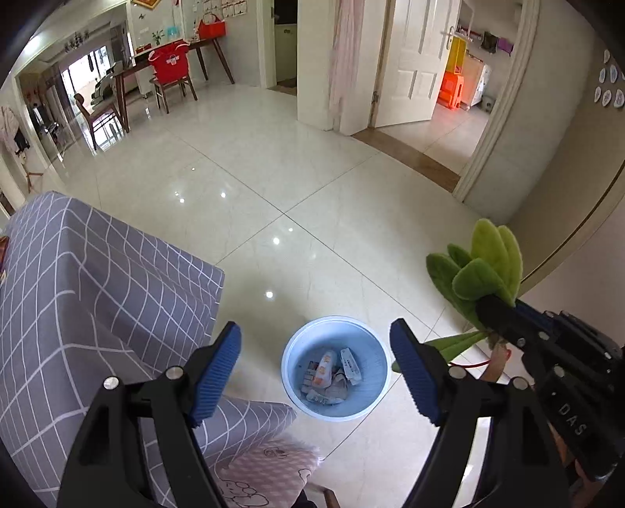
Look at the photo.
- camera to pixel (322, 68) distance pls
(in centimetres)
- roughly 111.6 centimetres
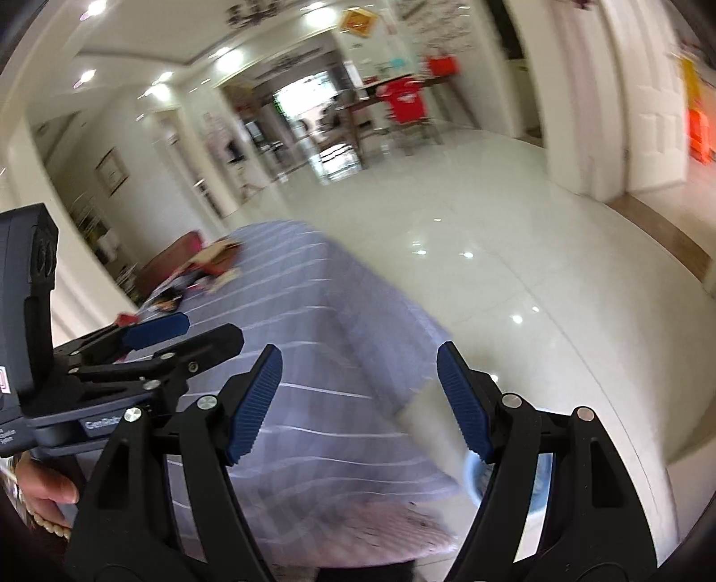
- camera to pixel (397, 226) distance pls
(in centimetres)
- roughly 169.8 centimetres
